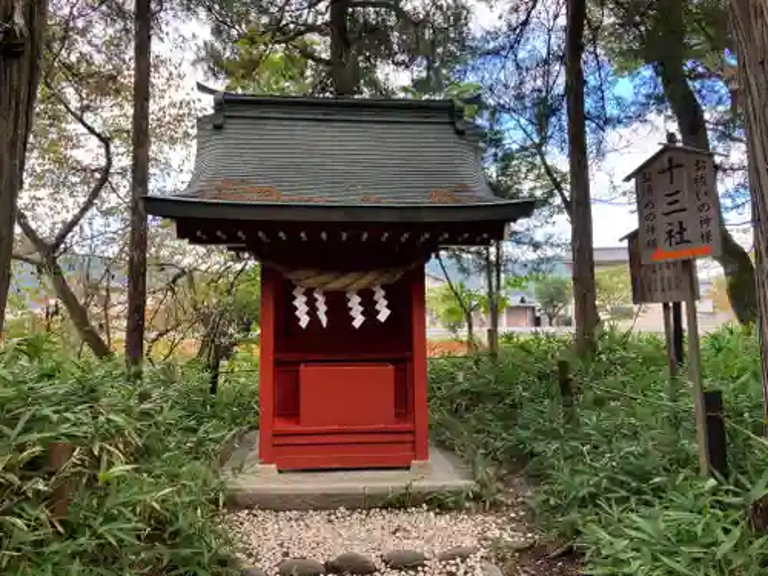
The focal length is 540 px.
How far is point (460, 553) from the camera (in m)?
3.34
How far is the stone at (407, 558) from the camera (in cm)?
327.0
